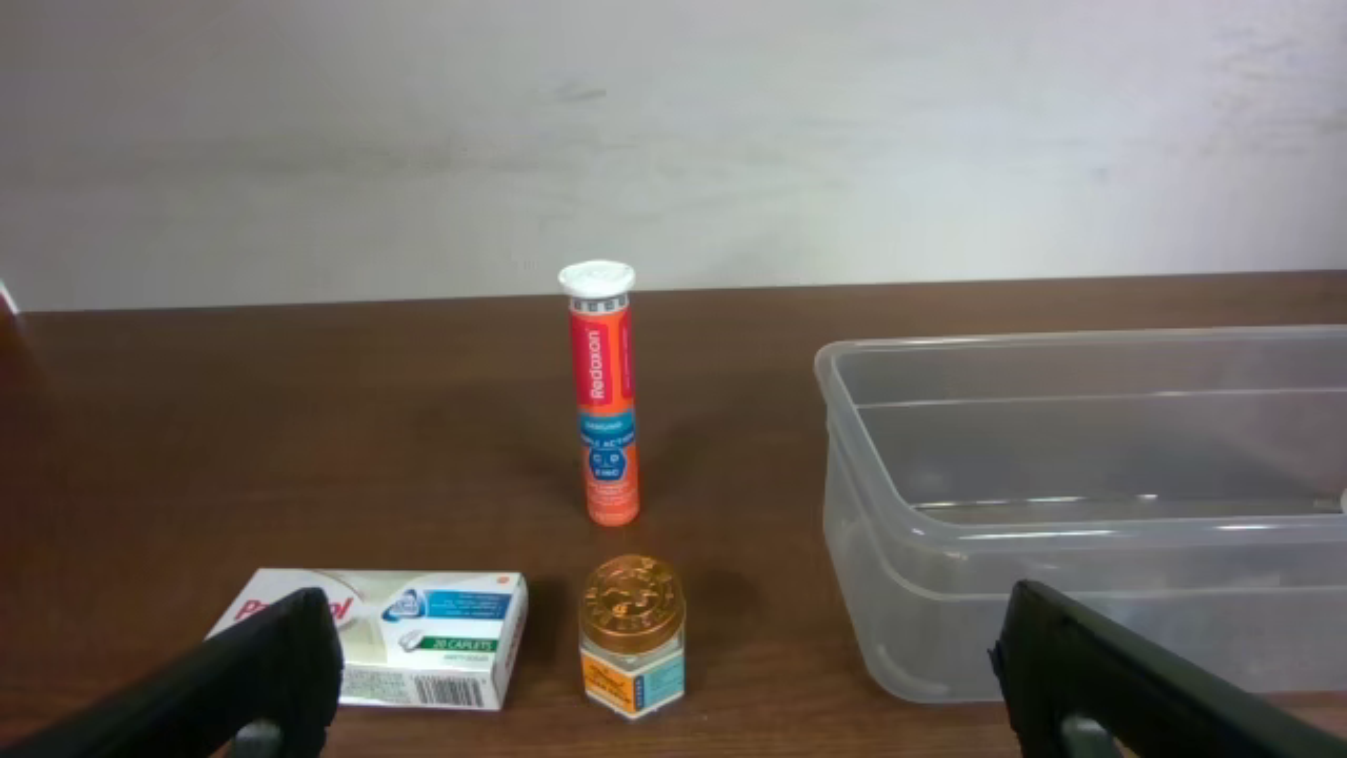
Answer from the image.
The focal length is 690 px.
### If the container at (1110, 464) were pushed sideways toward the image's nearest edge, would it go right or left?
right

### Would the right arm have the shorter reach to the white Panadol box at (428, 624), if arms stood at the photo's left and right edges?
no

### If we cropped this photo down to only its left half, would the part of the container at (1110, 464) still be in it?
no

